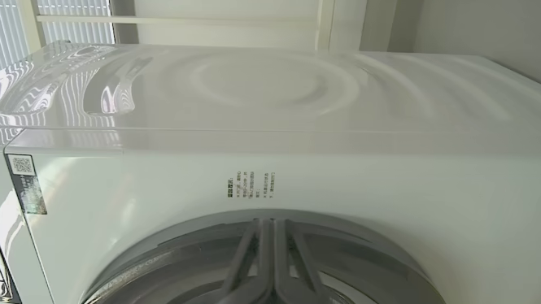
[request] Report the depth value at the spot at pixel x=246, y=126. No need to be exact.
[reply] 44 centimetres
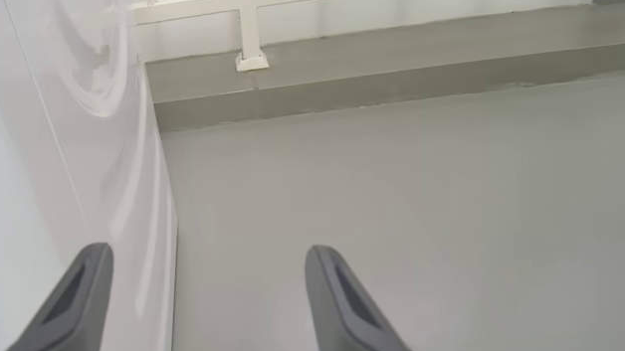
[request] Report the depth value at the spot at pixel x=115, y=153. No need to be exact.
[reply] 42 centimetres
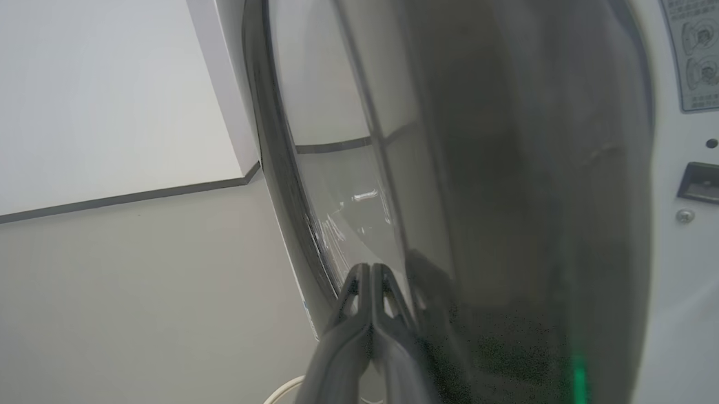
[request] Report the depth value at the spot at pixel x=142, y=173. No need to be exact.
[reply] 151 centimetres
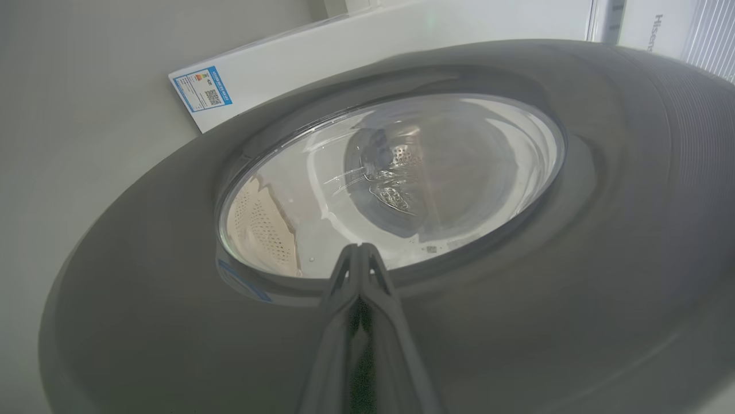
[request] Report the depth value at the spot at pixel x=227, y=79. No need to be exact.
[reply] 46 centimetres
